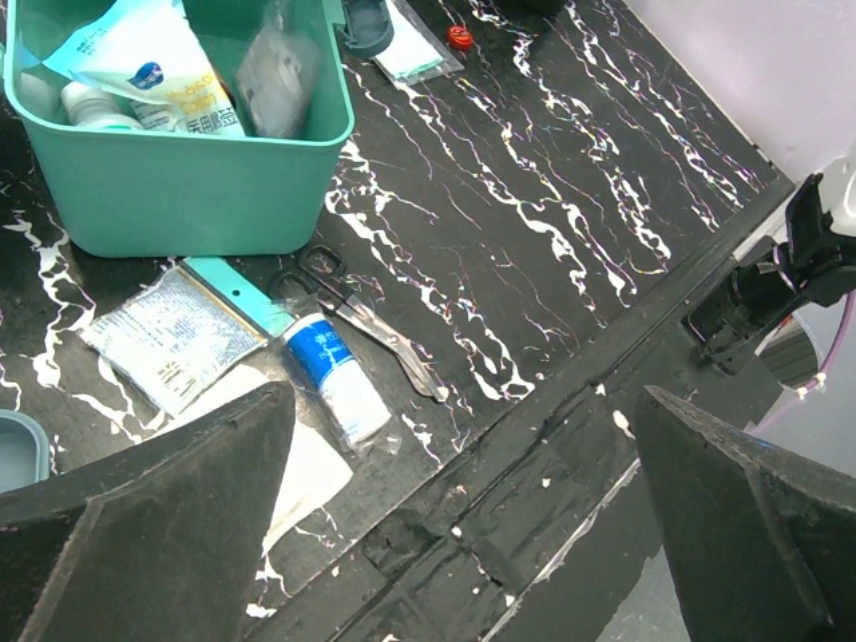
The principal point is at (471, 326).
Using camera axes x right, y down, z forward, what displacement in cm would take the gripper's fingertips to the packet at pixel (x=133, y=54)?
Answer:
(-19.0, -17.3, 17.6)
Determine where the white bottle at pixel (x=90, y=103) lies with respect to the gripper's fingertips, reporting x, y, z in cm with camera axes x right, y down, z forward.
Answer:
(-22.4, -15.0, 19.0)
